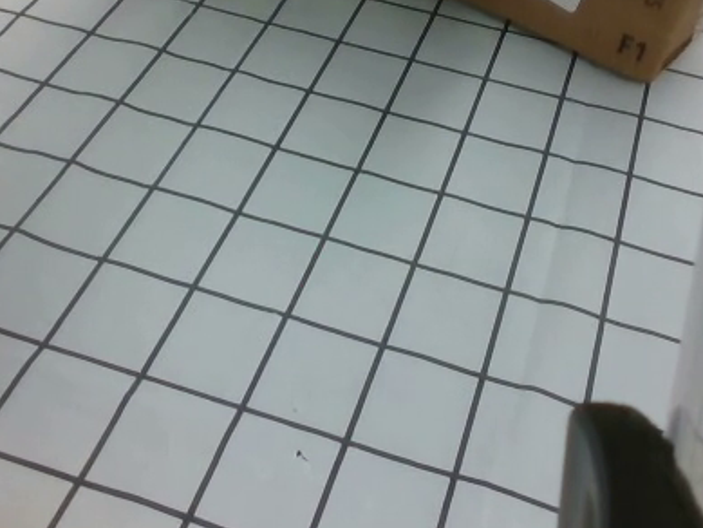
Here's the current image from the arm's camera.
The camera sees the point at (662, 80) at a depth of 58.5 cm.
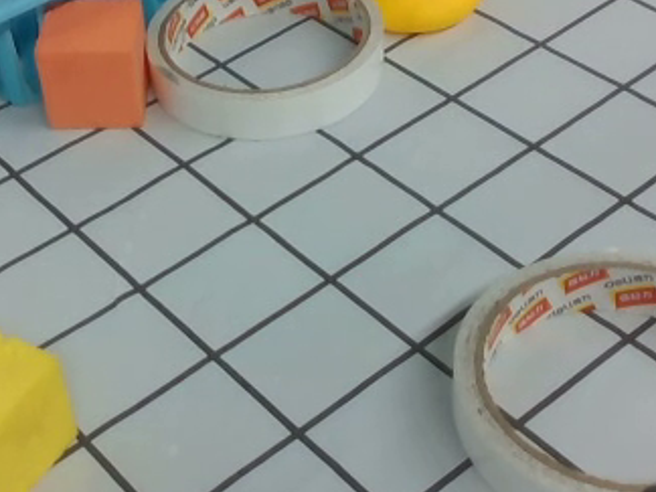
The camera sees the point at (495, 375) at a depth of 36.4 cm.
